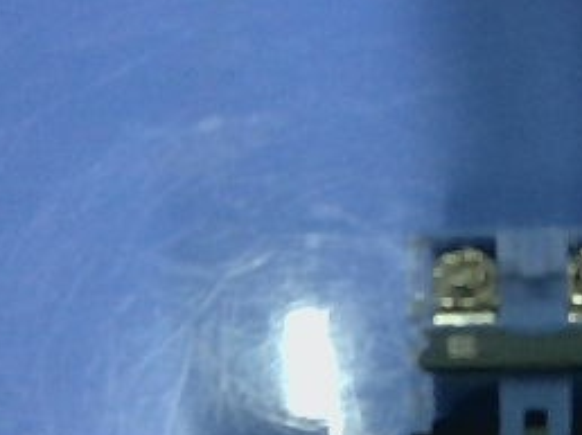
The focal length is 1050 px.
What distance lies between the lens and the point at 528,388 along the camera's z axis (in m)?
0.12

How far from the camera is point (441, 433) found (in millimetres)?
128

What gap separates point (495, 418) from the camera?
0.13m

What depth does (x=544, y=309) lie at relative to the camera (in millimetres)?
129

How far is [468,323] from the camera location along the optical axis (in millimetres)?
130

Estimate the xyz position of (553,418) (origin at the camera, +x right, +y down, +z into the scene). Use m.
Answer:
(0.031, 0.024, 0.122)

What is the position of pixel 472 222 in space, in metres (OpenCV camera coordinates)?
(0.035, 0.001, 0.203)

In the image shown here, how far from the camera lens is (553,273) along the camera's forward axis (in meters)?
0.13

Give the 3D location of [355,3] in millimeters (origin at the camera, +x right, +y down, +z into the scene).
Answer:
(13, -41, 205)

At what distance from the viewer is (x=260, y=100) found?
20.8 cm

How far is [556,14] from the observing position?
0.20 meters

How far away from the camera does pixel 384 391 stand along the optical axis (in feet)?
0.68
